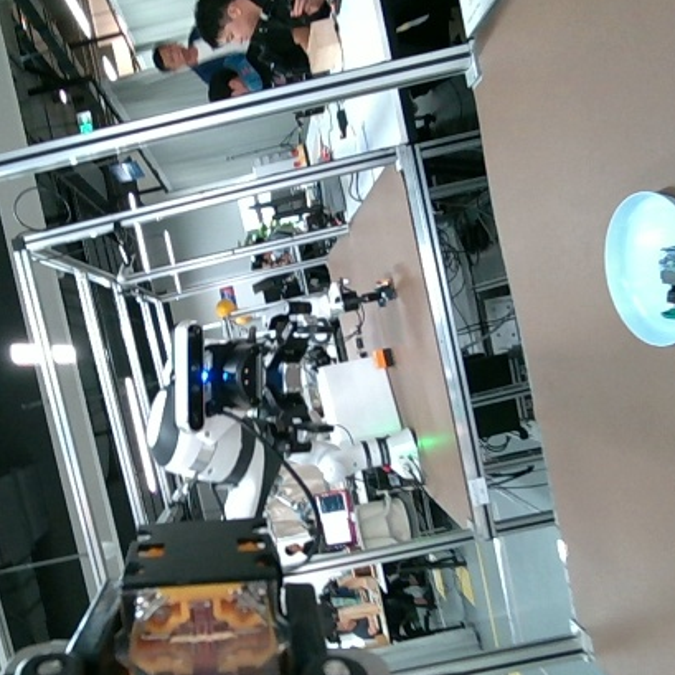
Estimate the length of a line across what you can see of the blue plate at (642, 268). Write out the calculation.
Physical size ≈ 18.0 cm
Opposite edges: (648, 192), (670, 345)
Apparent size = √((670 - 648)² + (345 - 192)²) = 155 px
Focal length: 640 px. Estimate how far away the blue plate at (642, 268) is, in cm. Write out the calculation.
Distance = focal length × physical size / apparent size = 640 × 18.0 / 155 = 74.3 cm
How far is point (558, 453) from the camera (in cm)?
118.4
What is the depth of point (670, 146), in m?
0.701
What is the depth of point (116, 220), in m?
1.955
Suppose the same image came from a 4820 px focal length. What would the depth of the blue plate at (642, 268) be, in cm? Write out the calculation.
Distance = focal length × physical size / apparent size = 4820 × 18.0 / 155 = 559.7 cm
